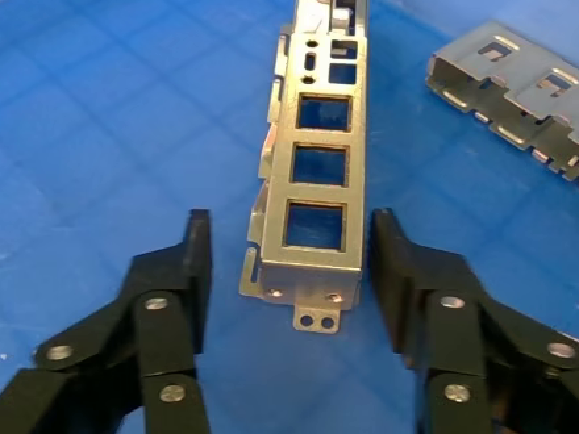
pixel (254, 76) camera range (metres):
0.222
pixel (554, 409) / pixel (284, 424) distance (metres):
0.069
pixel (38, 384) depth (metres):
0.094
